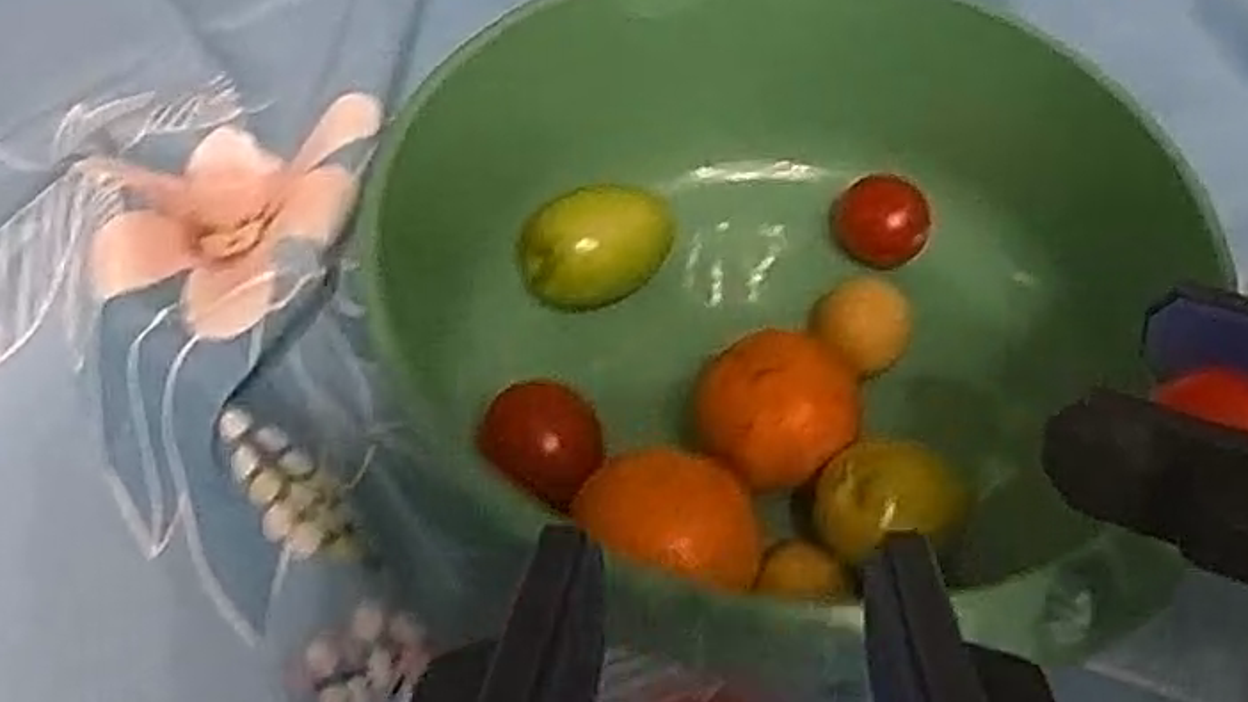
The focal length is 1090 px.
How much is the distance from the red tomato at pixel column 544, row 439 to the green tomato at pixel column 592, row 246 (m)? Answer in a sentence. Measured in 3D, the distance from the red tomato at pixel column 544, row 439 to the green tomato at pixel column 592, row 246 is 0.064 m.
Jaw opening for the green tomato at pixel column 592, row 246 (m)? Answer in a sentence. For the green tomato at pixel column 592, row 246, the width is 0.045 m.
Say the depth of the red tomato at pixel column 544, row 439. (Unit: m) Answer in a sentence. Seen from the camera, the red tomato at pixel column 544, row 439 lies at a depth of 0.257 m.
